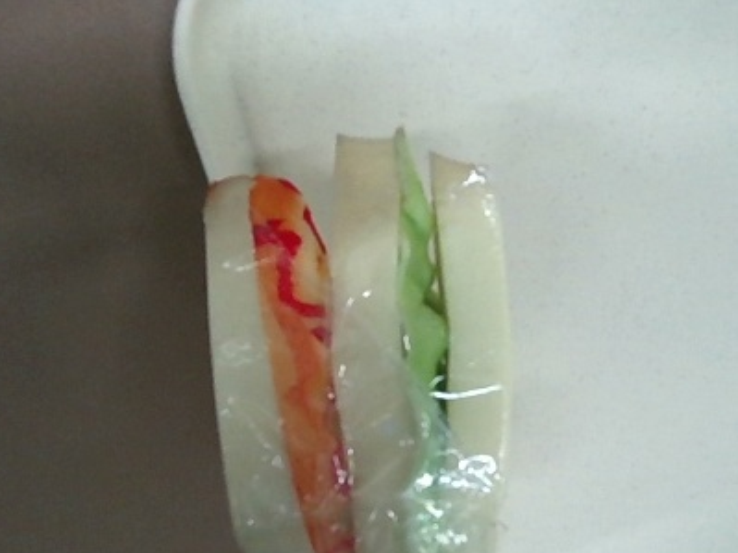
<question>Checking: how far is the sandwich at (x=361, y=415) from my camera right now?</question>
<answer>105 millimetres</answer>
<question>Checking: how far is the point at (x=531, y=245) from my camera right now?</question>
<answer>197 millimetres</answer>
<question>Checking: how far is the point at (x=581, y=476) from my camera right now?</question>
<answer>224 millimetres</answer>
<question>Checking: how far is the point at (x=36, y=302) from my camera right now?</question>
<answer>196 millimetres</answer>
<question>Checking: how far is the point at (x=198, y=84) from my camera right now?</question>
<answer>175 millimetres</answer>
